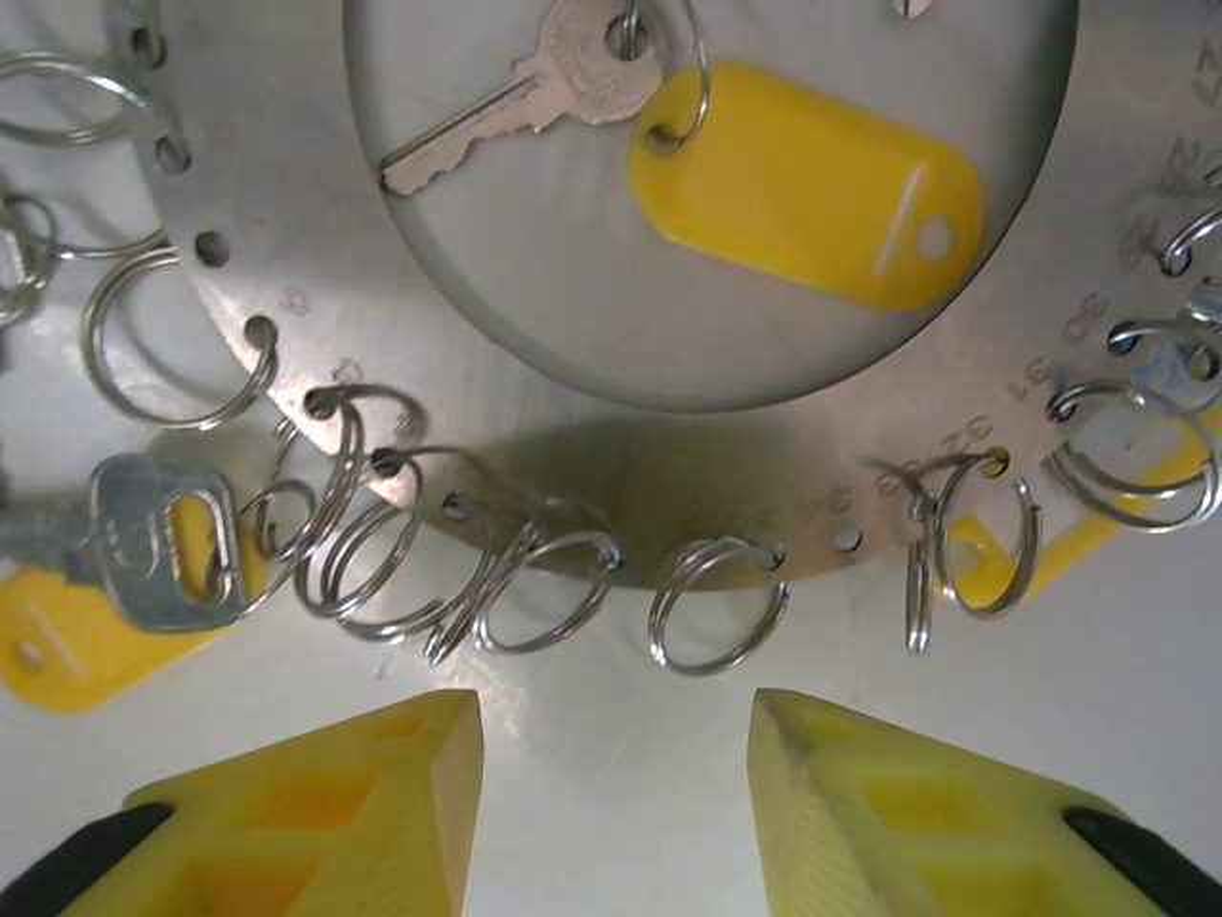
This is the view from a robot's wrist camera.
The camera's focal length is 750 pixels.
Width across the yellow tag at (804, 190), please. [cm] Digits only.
2.2
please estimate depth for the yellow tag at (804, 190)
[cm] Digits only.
9.5
